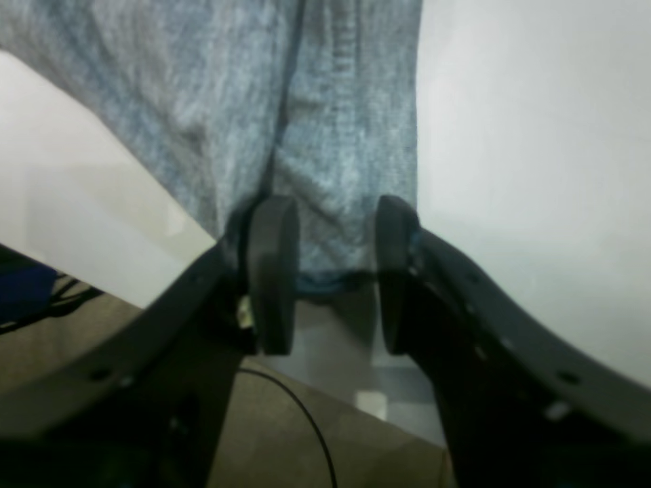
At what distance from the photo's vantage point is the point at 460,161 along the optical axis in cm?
11.5

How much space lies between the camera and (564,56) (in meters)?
0.11

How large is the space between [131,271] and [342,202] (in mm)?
85

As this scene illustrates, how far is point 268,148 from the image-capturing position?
0.366 ft

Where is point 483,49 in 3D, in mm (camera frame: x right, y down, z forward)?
(48, -60, 110)

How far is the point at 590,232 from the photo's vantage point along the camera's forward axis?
112 millimetres

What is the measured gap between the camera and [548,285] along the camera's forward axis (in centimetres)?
11.7

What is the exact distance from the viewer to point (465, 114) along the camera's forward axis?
113mm

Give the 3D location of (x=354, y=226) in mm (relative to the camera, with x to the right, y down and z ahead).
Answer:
(9, -5, 112)

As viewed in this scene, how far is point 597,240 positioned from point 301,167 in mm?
96

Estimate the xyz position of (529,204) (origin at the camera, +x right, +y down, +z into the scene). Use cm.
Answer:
(6.6, -1.3, 11.4)

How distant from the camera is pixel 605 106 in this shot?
106mm

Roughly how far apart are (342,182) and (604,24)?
90 mm

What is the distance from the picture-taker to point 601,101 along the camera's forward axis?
0.347 ft

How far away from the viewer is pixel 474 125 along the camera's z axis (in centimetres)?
11.3

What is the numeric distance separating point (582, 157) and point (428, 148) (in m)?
0.05

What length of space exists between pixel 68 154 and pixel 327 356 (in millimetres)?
115

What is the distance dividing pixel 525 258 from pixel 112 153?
0.477 feet
